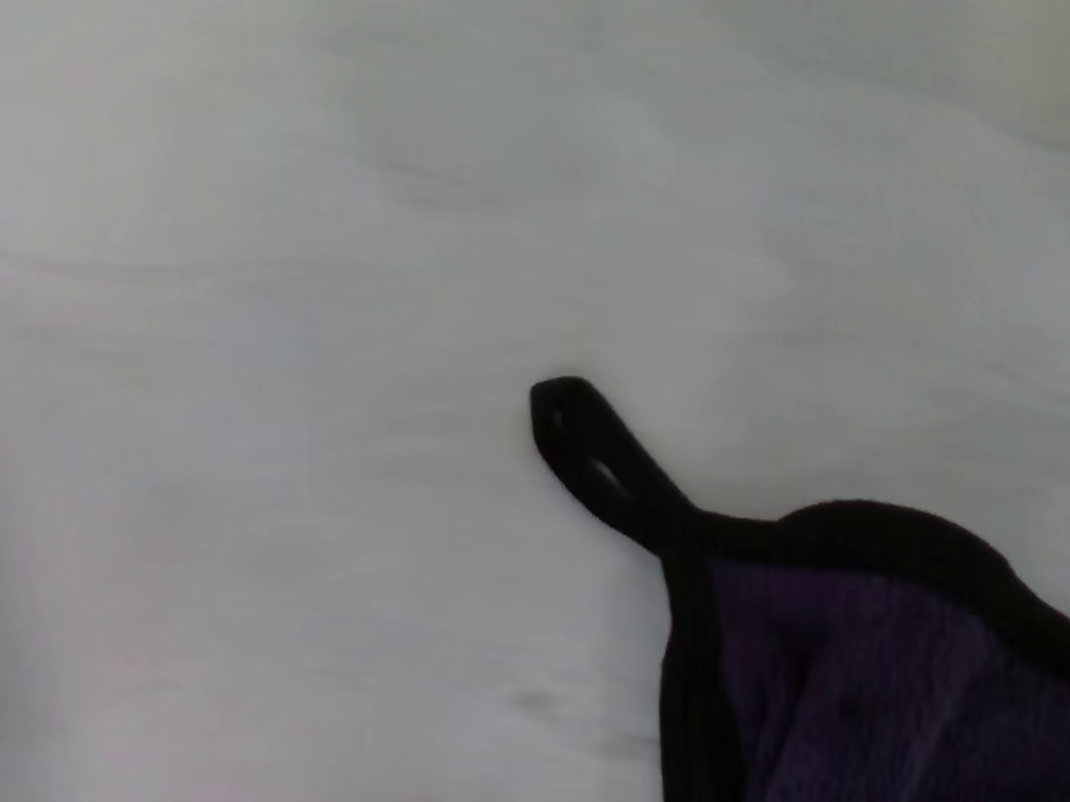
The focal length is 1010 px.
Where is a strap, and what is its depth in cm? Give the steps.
Pixel: (585, 441)
Edges: (571, 491), (634, 439)
Size in the image = sqrt((634 - 571)^2 + (491 - 439)^2) = 82 px
Real size ≈ 1.8 cm
Depth = focal length * real size / size in the image = 1010 * 1.8 / 82 = 22.2 cm
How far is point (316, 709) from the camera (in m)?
0.217
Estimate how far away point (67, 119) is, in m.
0.229
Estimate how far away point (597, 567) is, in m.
0.223
